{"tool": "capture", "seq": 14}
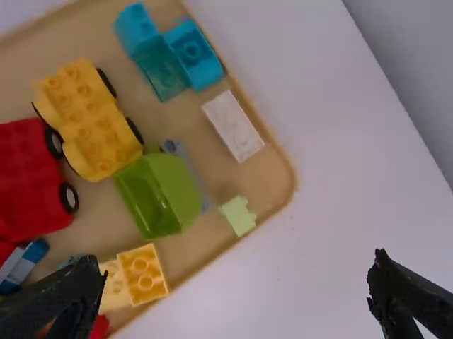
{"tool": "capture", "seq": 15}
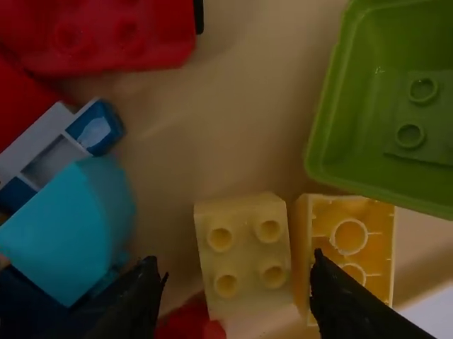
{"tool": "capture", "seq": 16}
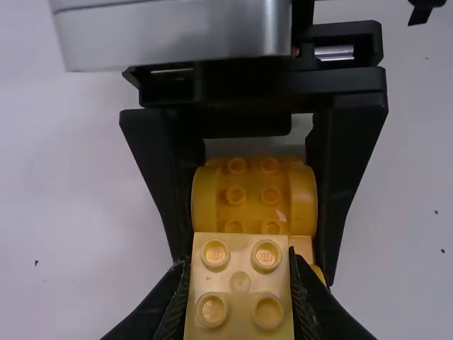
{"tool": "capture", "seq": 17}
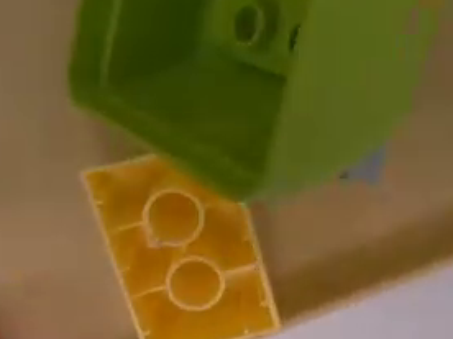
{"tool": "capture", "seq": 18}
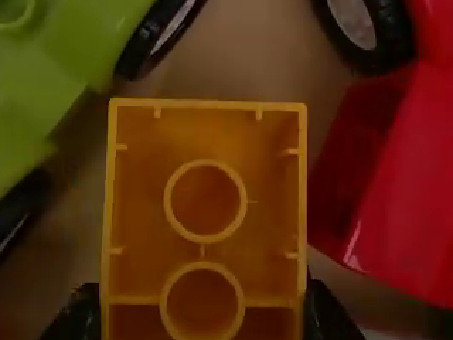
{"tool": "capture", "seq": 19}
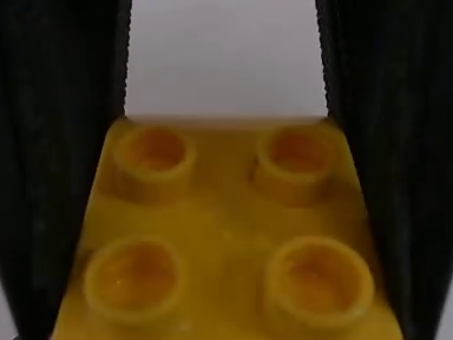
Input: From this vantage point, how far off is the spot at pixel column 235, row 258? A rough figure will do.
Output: Maybe 5 cm.
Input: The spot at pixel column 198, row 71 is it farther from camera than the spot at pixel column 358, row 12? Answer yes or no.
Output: yes
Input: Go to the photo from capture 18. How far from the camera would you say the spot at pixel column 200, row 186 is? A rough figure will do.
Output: Looks like 9 cm.
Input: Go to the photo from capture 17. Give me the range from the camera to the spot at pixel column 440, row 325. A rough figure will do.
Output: It's roughly 17 cm from the lens.
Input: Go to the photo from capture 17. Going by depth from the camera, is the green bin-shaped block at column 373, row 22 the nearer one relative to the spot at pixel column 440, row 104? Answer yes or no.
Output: yes
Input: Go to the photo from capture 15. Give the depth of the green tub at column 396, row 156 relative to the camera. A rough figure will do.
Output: Approximately 10 cm.
